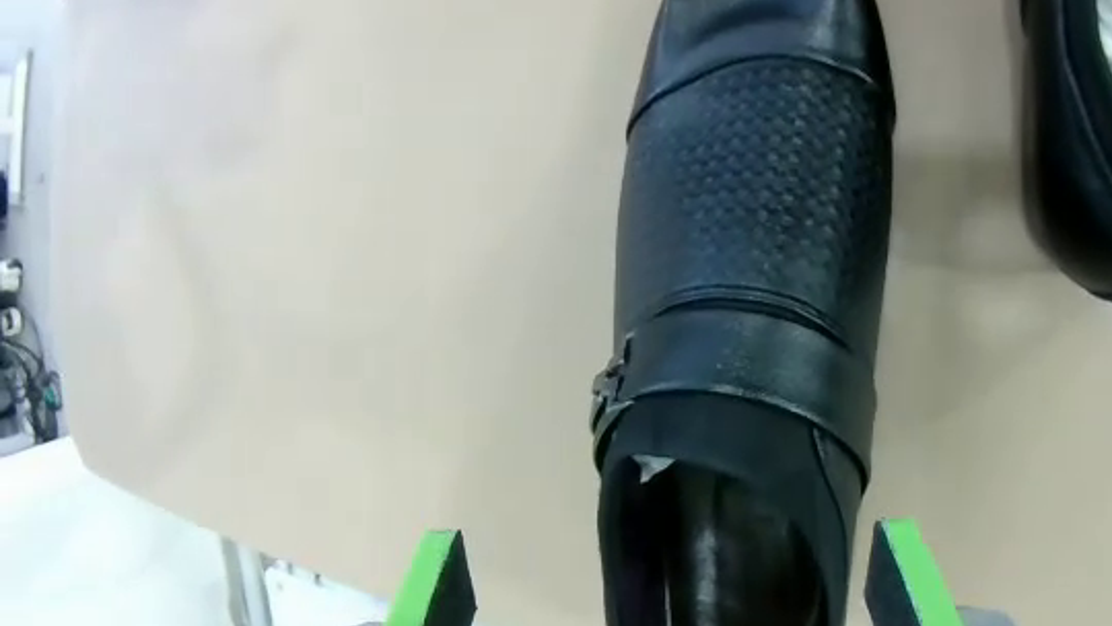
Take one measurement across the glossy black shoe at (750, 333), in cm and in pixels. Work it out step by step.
Actual span ≈ 7.2 cm
Opposite edges: (615, 322), (875, 344)
Apparent span = √((875 - 615)² + (344 - 322)²) = 261 px
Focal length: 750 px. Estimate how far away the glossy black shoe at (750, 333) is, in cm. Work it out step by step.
Depth = focal length × actual span / apparent span = 750 × 7.2 / 261 = 20.7 cm
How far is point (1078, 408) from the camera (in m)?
0.233
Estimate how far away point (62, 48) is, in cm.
35.4
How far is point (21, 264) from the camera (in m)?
1.849
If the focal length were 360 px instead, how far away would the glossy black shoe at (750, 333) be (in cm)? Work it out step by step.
Depth = focal length × actual span / apparent span = 360 × 7.2 / 261 = 9.9 cm
